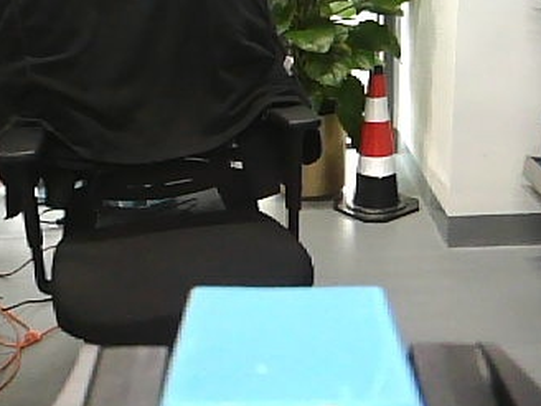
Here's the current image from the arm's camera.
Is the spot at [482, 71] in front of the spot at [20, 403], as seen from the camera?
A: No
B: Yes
A
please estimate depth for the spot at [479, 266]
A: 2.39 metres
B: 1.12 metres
A
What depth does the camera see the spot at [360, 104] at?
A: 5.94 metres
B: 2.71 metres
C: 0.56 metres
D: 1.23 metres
B
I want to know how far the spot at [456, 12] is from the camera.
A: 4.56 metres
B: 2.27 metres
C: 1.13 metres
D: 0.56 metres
B
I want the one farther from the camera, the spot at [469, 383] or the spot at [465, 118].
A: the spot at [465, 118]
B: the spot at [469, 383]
A
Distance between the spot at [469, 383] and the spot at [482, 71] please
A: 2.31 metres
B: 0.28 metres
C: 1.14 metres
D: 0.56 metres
A
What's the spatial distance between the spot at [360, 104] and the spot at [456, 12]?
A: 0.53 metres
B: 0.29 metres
A
